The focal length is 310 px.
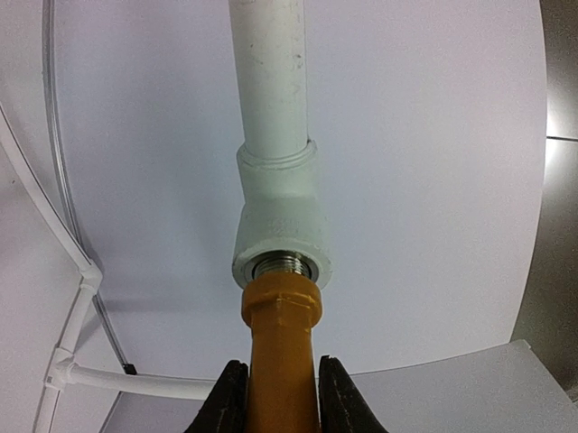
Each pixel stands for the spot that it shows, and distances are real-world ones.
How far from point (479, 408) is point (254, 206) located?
0.655 metres

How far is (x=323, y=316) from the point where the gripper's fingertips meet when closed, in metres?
0.499

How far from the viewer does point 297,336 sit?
90 millimetres

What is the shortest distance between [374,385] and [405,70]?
0.617m

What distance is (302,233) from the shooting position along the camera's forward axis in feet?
0.392

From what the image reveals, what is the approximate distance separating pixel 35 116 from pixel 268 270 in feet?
1.630

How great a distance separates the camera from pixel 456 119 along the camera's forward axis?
1.481 feet

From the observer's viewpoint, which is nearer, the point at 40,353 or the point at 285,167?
the point at 285,167

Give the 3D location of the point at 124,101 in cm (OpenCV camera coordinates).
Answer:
(-25.9, -19.0, 44.2)

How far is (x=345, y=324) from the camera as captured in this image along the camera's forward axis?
1.884 ft

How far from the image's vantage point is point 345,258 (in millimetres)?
528

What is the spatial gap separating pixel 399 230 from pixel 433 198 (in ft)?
0.266

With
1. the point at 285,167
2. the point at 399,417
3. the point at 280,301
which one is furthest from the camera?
the point at 399,417

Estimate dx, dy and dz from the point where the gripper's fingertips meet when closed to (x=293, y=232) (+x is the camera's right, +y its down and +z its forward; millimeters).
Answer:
(2, -45, 25)

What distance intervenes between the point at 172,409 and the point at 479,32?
0.936m

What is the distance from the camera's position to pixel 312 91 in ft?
1.448

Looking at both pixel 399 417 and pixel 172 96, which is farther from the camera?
pixel 399 417

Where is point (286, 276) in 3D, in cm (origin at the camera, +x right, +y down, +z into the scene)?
(0.1, 2.0, 10.5)

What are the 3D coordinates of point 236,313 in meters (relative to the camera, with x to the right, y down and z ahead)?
(-0.088, 0.182, 0.566)

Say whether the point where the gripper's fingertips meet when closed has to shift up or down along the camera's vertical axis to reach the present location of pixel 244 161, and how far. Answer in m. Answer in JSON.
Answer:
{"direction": "up", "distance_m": 0.076}

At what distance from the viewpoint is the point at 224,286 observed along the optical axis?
54.7 cm

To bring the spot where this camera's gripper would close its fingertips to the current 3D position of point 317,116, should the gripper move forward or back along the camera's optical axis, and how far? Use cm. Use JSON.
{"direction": "forward", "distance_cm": 35.9}

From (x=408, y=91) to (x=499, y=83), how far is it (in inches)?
7.59

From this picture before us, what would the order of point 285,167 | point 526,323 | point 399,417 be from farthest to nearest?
point 526,323 → point 399,417 → point 285,167

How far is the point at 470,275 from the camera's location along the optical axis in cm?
54.3

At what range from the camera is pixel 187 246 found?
1.715 feet

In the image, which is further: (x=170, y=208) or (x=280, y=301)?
(x=170, y=208)
